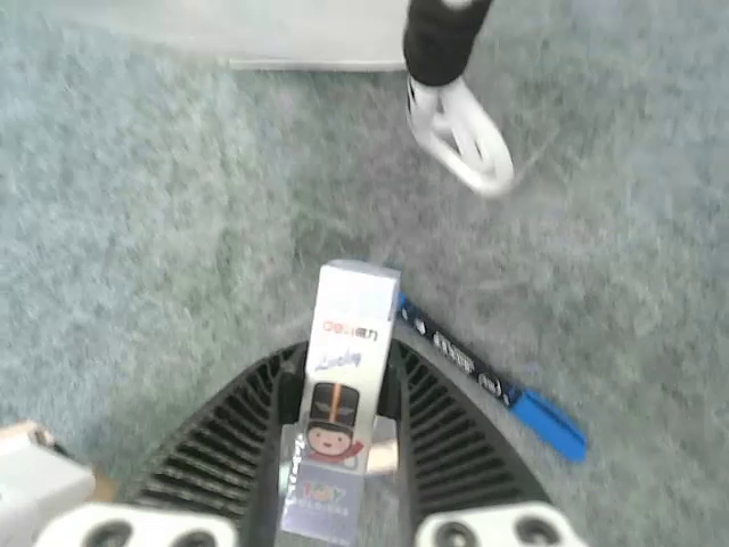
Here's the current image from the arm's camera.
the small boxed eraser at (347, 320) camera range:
12.2 cm.
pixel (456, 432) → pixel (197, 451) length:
4.9 cm.
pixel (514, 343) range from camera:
26.8 cm.
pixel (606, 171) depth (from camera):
27.6 cm.
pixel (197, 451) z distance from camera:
9.0 cm.
